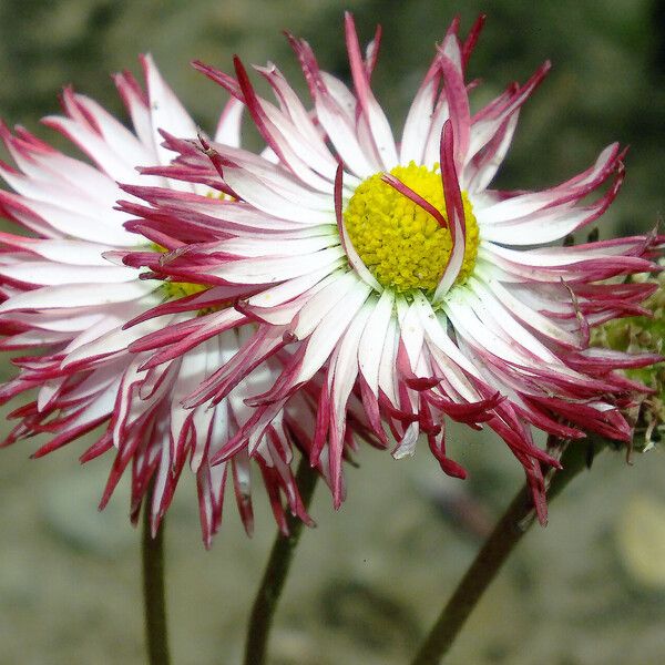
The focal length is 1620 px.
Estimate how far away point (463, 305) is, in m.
0.116
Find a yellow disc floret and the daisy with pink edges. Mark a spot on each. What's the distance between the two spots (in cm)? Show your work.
Yellow disc floret: at (406, 229), depth ≈ 11.4 cm
Daisy with pink edges: at (405, 263), depth ≈ 11.4 cm
Difference across the image ≈ 0.2 cm
Depth difference = 11.4 - 11.4 = 0.0 cm
Straight-line distance = √(difference across the image² + depth difference²) = √(0.2² + 0.0²) = 0.2 cm
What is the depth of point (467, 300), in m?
0.116
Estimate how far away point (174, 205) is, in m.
0.108
